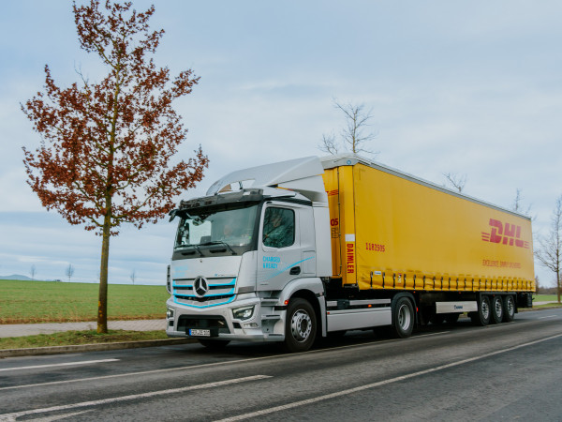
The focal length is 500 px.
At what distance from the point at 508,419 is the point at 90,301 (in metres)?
35.4

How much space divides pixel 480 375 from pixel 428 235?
7.04m

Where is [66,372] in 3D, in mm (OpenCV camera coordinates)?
(-3263, 2455, 7640)

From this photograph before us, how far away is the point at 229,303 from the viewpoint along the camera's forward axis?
900 centimetres

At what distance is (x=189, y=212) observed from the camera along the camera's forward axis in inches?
402

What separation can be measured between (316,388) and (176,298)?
182 inches

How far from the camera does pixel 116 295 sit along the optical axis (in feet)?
164

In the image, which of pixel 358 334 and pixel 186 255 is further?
pixel 358 334

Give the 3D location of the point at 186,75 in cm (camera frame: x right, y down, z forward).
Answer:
(-251, -361, 1339)

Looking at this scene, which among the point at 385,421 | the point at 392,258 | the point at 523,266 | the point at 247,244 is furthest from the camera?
the point at 523,266

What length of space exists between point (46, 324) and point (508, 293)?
645 inches

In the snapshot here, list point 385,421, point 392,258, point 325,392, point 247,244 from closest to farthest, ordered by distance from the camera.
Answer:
point 385,421, point 325,392, point 247,244, point 392,258

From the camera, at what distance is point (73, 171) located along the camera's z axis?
1186cm

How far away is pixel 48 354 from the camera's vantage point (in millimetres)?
10268

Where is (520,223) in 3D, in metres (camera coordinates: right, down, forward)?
(9.98, 0.53, 20.69)

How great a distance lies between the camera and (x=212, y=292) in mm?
9200

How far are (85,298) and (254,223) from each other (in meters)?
35.5

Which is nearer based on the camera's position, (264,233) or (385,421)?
(385,421)

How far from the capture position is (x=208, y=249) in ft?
30.9

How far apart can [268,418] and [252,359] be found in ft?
14.3

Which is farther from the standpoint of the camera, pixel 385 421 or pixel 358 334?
pixel 358 334

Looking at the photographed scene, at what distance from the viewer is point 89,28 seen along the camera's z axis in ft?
42.2

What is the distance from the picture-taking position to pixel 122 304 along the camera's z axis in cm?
3385
